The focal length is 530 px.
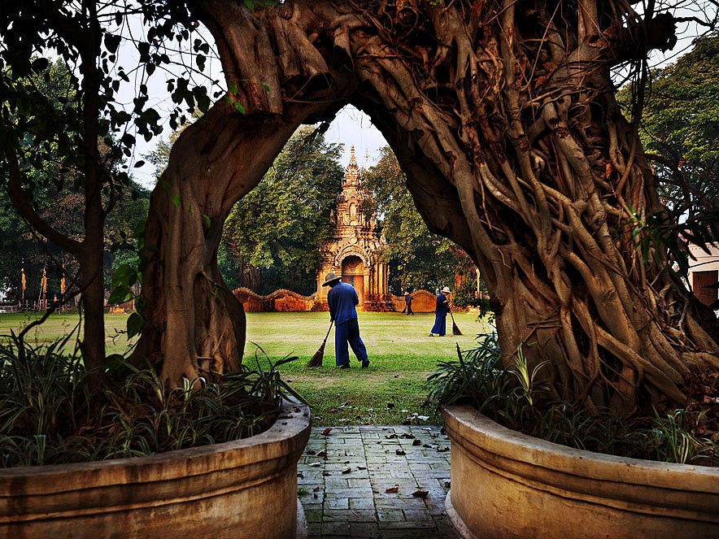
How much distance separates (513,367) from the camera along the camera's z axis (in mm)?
3502

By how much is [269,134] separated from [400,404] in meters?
4.24

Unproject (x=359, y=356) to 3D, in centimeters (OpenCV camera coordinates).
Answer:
(-1, 165, 1006)

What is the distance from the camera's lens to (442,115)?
3.79 metres

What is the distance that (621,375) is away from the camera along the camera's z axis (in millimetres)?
3265

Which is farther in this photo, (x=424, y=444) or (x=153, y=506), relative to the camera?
(x=424, y=444)

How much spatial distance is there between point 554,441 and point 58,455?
2559 mm

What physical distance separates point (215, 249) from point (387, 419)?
323cm

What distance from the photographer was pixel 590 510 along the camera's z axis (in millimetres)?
2483

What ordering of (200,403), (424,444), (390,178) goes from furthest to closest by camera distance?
(390,178), (424,444), (200,403)

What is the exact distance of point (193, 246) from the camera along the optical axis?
133 inches

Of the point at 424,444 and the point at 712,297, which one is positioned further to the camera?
the point at 712,297

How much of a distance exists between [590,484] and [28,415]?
9.15 ft

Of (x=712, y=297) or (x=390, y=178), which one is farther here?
(x=390, y=178)

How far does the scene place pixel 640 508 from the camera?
2350mm

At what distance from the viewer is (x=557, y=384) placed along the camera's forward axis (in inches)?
136

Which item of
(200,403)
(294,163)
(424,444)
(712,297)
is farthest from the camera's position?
(294,163)

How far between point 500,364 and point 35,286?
1279 inches

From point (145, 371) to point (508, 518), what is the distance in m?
2.19

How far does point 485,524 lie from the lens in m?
3.02

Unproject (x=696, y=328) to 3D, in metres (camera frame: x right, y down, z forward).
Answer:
(2.11, 0.37, 3.38)

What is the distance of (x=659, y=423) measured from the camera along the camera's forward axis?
2815mm

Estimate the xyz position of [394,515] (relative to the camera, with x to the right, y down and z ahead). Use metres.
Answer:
(0.24, 1.65, 3.58)
